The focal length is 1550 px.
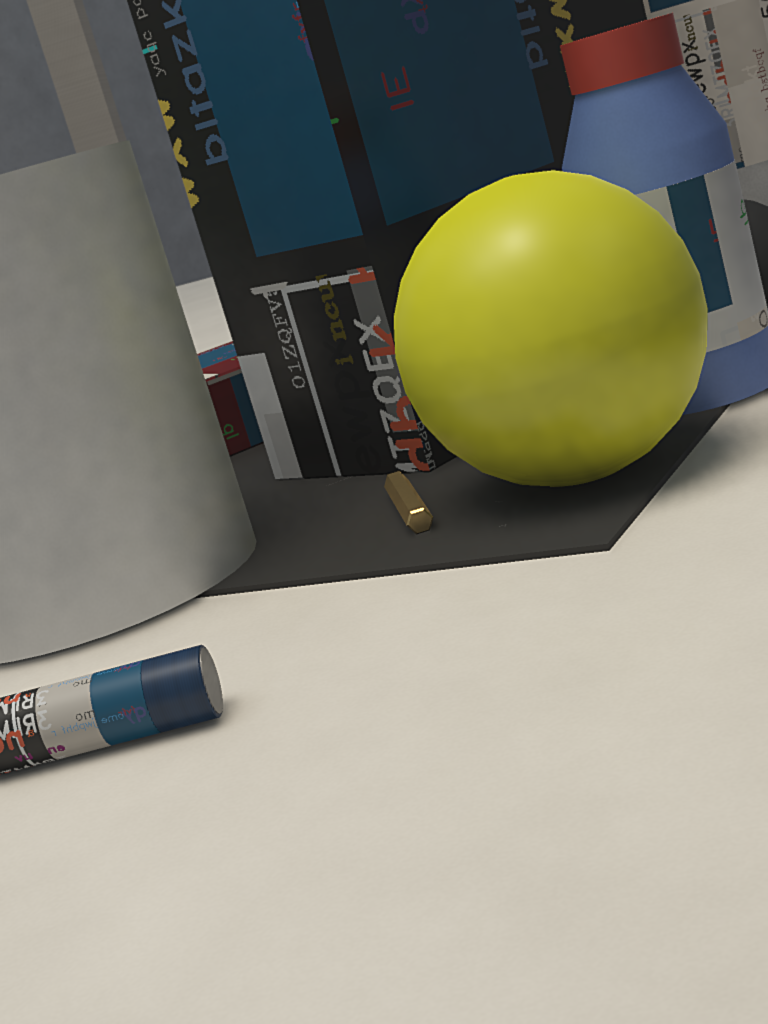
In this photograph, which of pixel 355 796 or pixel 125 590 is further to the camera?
pixel 125 590

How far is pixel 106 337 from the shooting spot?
1.169 feet

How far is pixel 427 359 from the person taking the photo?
34.8cm

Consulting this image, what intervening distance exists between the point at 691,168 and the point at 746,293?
37mm

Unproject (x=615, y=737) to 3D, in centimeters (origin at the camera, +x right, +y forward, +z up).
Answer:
(3.6, 23.9, -3.5)

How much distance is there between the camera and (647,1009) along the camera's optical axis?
0.171 meters

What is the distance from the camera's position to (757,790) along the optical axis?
0.211m

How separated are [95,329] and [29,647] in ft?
0.249

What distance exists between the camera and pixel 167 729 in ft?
0.960

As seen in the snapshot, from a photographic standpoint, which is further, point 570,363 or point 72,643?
point 72,643

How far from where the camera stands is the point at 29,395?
13.71 inches

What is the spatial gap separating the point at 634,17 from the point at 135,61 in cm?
397.0

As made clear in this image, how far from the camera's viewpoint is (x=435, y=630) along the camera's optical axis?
308 mm

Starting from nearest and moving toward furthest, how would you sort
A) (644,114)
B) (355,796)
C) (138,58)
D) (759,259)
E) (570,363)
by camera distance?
(355,796) < (570,363) < (644,114) < (759,259) < (138,58)

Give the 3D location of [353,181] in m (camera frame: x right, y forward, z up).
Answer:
(-0.008, 0.406, 0.087)

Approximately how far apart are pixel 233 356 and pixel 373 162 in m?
0.155

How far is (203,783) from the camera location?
267mm

